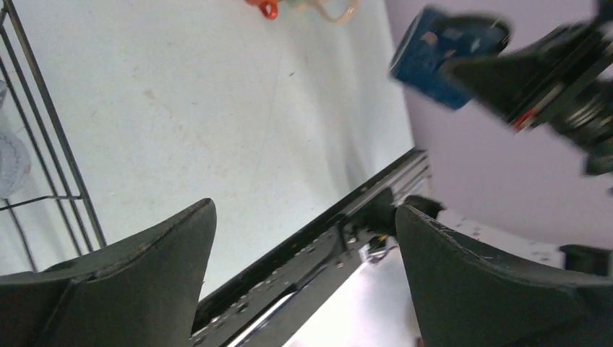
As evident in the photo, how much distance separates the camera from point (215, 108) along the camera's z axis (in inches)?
16.71

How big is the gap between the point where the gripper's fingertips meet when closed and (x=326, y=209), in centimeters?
43.9

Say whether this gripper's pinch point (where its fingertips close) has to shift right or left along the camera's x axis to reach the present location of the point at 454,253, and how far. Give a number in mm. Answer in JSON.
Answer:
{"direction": "right", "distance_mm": 44}

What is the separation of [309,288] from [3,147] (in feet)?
1.481

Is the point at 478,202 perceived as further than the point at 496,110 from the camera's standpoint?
Yes

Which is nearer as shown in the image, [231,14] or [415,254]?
[415,254]

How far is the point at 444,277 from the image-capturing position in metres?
0.097

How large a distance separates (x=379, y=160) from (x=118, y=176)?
1.724 feet

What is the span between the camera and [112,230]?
0.338m

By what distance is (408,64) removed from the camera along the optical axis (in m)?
0.323

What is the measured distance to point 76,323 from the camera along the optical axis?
6.1cm

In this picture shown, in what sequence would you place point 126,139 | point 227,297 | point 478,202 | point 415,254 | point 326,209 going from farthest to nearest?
point 478,202 > point 326,209 > point 227,297 > point 126,139 > point 415,254

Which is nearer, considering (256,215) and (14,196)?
(14,196)

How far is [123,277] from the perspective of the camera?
0.245ft

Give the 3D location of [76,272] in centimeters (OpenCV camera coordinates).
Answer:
(-5.1, 2.1, 6.8)

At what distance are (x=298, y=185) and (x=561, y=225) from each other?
632 millimetres

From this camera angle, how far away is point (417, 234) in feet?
0.396

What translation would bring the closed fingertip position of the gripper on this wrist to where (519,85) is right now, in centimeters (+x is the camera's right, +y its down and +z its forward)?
(19.7, -10.0, 13.5)

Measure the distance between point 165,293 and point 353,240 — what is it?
55.8 centimetres

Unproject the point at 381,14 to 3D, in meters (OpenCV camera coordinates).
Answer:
(0.170, -0.373, 0.719)

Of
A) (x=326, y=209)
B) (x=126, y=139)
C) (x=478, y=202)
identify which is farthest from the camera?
(x=478, y=202)

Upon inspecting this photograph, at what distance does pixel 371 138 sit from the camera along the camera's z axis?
68.9 cm

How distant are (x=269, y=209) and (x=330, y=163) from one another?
0.539 feet

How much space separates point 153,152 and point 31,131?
0.110 metres

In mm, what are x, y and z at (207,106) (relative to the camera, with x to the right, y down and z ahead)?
(-136, -92, 417)

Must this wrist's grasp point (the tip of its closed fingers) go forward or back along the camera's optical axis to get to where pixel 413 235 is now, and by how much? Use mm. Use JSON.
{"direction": "back", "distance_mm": 25}

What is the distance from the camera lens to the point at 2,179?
0.209 metres
